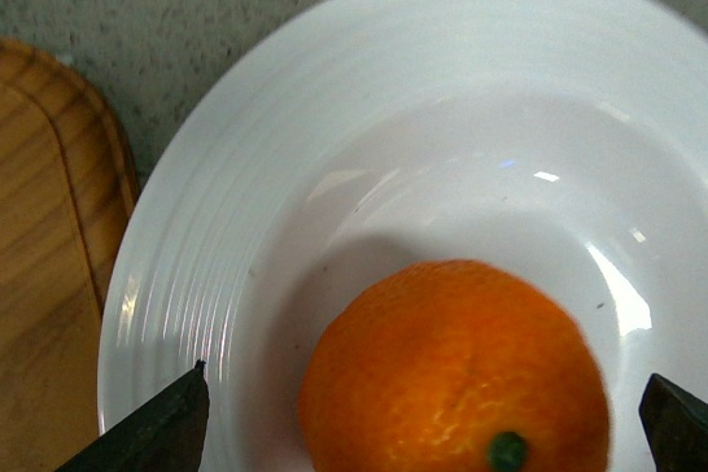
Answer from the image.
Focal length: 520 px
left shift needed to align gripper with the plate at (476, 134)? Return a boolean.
false

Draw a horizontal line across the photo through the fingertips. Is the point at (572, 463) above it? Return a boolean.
false

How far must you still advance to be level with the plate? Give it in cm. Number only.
7.3

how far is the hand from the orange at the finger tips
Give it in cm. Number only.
1.2

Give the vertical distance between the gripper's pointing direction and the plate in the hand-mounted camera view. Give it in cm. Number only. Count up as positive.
3.3

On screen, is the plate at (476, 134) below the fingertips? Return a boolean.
false

